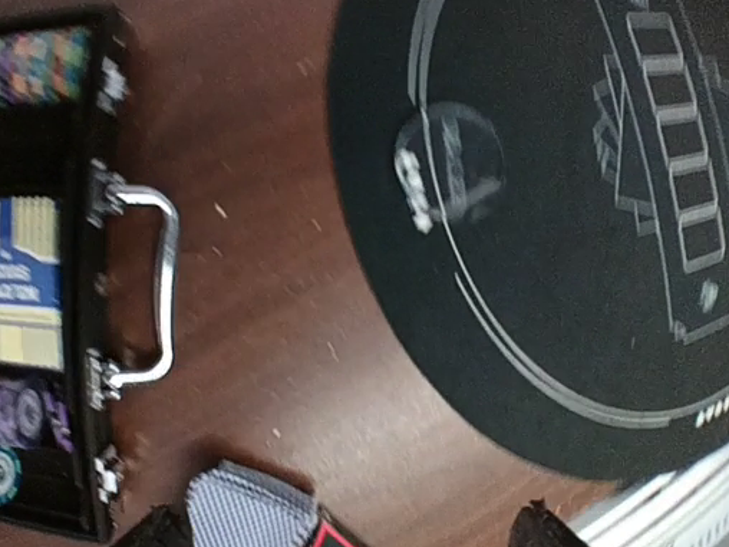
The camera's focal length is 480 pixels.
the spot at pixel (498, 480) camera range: 27.8 centimeters.
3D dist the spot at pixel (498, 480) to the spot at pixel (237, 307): 19.1 centimeters.
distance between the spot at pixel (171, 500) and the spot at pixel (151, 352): 9.3 centimeters.
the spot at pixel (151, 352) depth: 24.4 centimeters.
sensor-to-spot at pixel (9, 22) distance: 19.1 centimeters.
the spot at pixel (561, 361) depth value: 27.5 centimeters.
